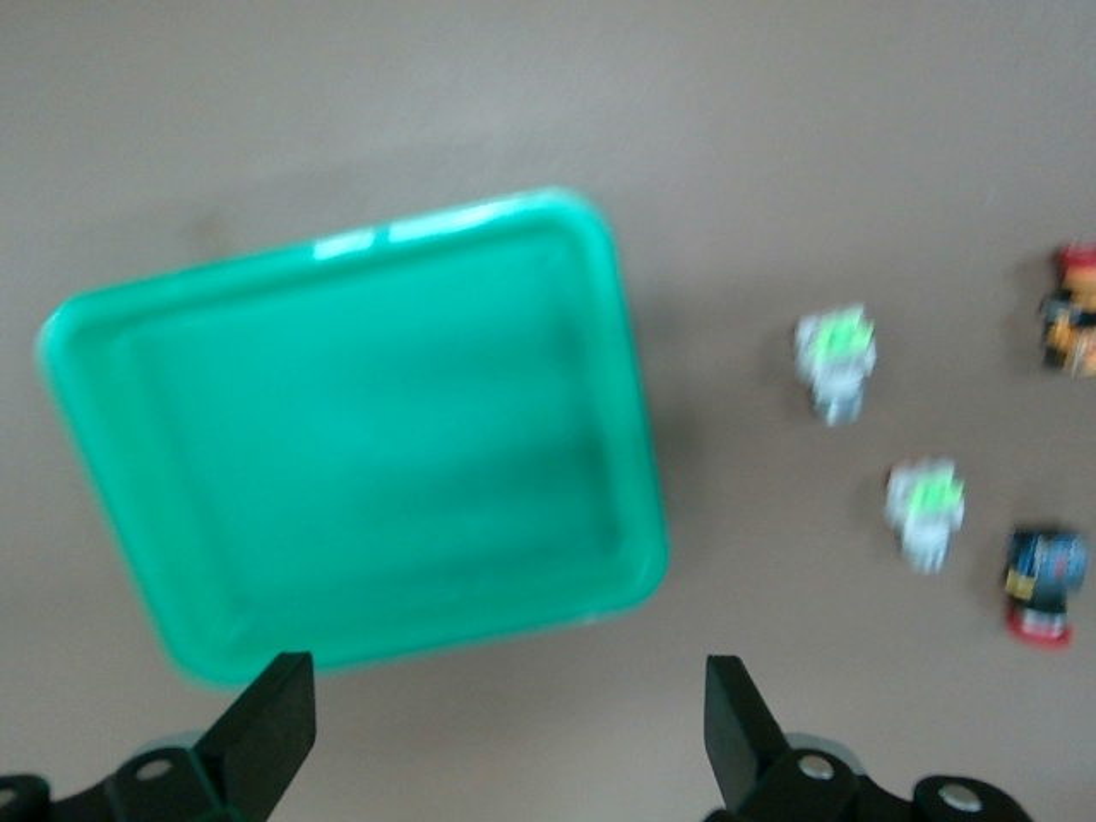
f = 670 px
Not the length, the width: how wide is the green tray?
The green tray is roughly 33 centimeters across.

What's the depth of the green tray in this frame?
The camera depth at the green tray is 43 centimeters.

